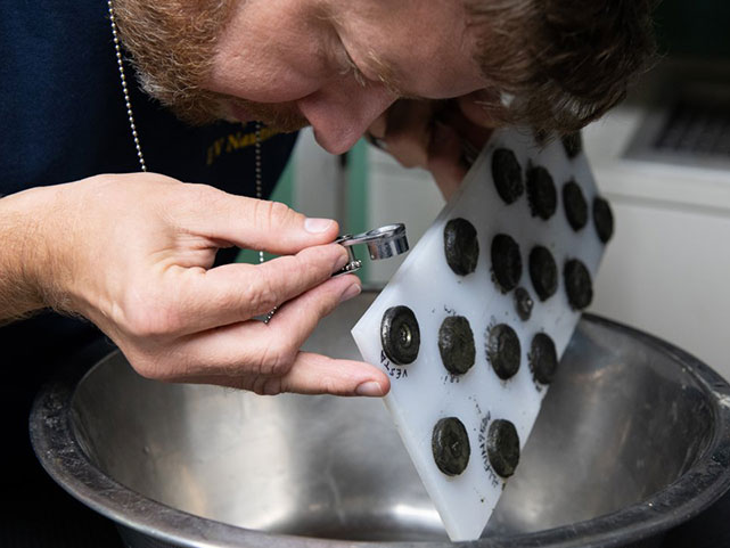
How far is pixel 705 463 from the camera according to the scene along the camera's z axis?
0.54 metres

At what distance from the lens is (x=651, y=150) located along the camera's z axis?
1275 mm

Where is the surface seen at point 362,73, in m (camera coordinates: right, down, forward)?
(0.00, -0.13, 0.61)

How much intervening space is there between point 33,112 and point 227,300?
300mm

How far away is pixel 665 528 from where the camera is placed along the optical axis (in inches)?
18.6

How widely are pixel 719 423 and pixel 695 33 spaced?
3.24ft

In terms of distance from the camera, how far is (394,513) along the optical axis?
2.56 ft

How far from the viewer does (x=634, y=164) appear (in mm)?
1246

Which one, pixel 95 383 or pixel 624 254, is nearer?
pixel 95 383

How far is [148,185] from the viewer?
52 centimetres

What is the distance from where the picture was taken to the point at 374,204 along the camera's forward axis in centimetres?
143

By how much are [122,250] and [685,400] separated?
41 cm

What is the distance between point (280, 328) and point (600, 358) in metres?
0.34

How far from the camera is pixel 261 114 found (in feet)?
2.35

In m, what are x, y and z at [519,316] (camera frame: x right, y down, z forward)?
(0.11, 0.03, 0.69)

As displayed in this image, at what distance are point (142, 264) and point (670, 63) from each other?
3.81 ft

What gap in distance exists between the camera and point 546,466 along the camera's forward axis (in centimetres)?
76

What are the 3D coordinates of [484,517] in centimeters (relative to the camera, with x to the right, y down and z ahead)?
(8, 16, 60)

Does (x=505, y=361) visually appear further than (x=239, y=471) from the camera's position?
No

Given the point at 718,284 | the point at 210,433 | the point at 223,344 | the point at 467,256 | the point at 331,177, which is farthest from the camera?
the point at 331,177

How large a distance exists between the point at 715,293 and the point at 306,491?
27.2 inches

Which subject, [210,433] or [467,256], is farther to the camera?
[210,433]

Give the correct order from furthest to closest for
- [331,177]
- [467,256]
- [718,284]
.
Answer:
[331,177] > [718,284] > [467,256]
